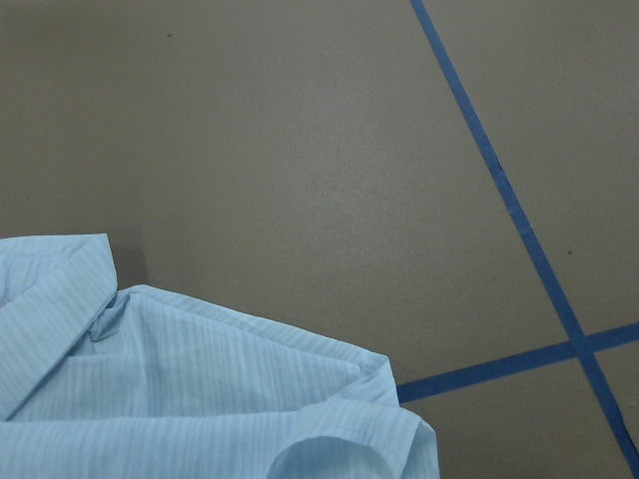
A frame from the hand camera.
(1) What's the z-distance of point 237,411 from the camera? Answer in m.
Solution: Approx. 0.256 m
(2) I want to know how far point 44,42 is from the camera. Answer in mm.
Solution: Approx. 387 mm
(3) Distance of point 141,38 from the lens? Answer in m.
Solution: Approx. 0.388 m
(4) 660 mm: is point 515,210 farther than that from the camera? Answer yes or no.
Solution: No
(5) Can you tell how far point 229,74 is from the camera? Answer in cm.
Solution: Approx. 37.0 cm
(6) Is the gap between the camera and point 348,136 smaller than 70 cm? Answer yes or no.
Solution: Yes
